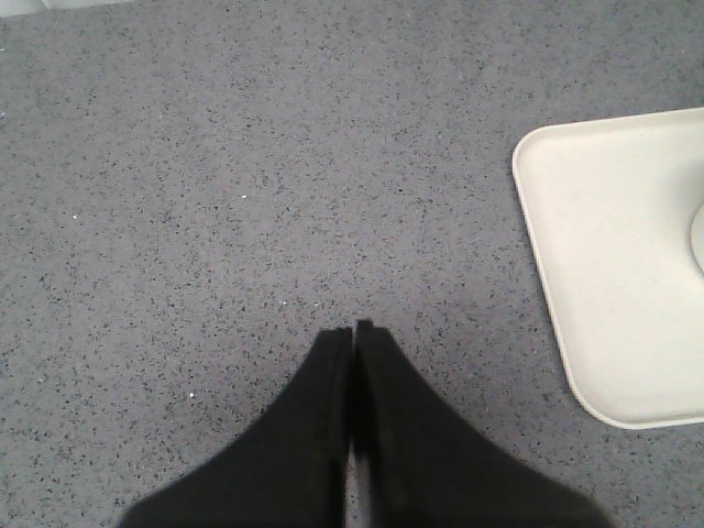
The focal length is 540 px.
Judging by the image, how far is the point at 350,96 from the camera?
458mm

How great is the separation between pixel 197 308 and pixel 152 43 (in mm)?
263

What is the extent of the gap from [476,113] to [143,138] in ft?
0.91

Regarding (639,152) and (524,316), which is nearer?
(524,316)

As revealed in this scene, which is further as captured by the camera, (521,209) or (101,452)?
(521,209)

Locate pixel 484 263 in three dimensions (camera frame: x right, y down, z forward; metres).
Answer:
(0.094, 0.017, 0.387)

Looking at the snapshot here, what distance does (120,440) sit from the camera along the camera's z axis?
0.35m

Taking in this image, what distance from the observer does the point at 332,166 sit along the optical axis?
430 millimetres

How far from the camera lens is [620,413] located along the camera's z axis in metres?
0.34

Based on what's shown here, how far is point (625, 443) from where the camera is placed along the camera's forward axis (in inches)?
13.05

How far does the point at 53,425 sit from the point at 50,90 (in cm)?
28.9

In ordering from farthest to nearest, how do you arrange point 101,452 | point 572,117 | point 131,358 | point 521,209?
point 572,117, point 521,209, point 131,358, point 101,452

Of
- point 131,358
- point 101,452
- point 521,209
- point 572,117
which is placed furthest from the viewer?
point 572,117

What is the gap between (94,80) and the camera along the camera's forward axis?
1.579 ft

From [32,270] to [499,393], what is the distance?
1.141ft

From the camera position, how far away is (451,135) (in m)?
0.43

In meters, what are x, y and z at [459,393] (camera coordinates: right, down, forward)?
(0.069, 0.100, 0.351)

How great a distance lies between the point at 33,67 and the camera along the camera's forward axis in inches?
19.37

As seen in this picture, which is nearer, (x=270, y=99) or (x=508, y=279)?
(x=508, y=279)

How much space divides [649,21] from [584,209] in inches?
7.95

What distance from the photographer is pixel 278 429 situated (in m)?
0.08

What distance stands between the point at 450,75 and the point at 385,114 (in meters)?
0.07

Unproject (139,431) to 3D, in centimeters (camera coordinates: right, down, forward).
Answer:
(-13.9, 12.5, 35.3)
